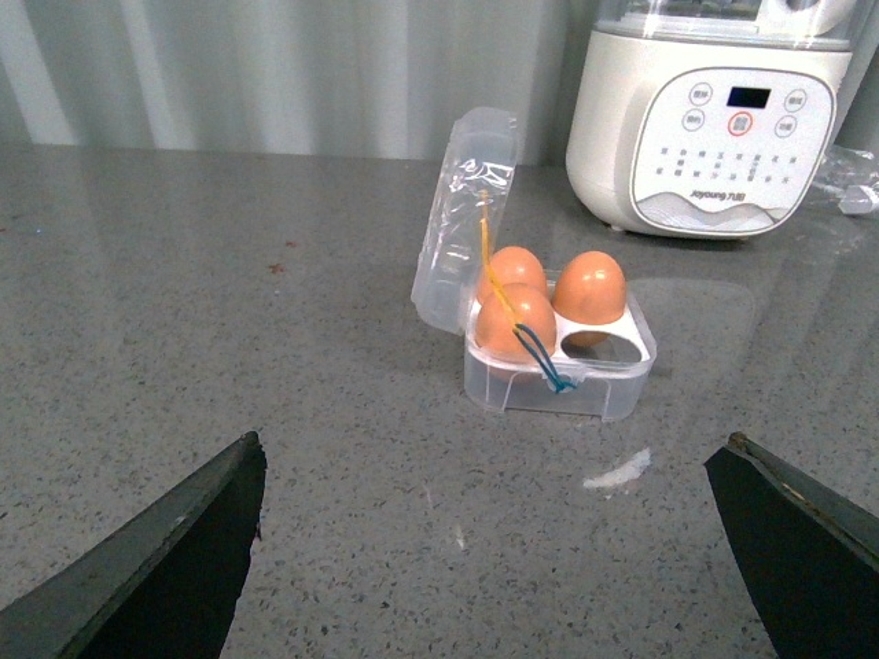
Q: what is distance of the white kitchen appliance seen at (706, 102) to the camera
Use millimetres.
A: 413 millimeters
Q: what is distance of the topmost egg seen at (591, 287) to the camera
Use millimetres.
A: 298 millimeters
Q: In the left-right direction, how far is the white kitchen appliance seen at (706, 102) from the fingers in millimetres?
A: 196 millimeters to the right
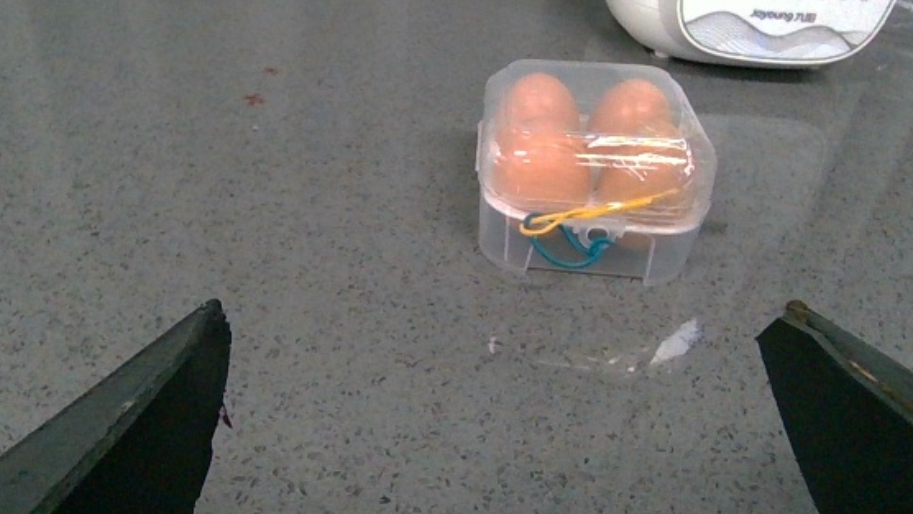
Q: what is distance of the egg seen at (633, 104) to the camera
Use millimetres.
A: 306 millimeters
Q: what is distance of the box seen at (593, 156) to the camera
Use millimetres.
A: 268 millimeters
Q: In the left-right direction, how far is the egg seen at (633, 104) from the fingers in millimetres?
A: 83 millimeters to the right
